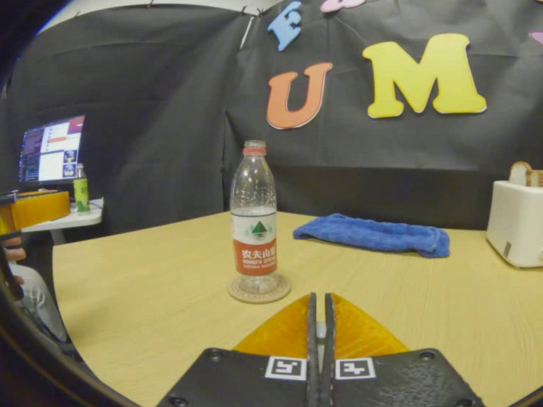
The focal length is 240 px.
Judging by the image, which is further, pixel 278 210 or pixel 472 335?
pixel 278 210

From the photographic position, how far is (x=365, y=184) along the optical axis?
63.9cm

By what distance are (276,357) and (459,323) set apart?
0.782ft

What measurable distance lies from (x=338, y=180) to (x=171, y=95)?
981mm

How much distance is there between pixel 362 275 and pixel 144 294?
347 millimetres

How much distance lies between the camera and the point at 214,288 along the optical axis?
32.2cm

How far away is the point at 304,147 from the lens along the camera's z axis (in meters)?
0.80

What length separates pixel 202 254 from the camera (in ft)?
1.52

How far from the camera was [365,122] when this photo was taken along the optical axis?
62.5 cm

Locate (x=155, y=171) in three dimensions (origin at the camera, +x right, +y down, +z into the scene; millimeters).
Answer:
(-567, -160, 1008)

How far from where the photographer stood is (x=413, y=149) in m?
0.52

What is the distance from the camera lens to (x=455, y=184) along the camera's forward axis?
17.56 inches

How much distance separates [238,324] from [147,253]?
33.4 cm

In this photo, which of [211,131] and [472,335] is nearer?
[472,335]

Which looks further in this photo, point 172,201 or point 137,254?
point 172,201

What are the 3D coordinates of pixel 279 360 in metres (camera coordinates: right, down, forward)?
(-0.002, 0.068, 0.070)

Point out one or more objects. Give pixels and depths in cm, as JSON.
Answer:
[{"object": "coaster", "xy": [241, 295], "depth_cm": 29.6}, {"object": "bottle", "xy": [254, 216], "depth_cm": 27.9}]

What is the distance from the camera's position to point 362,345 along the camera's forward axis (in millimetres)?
76
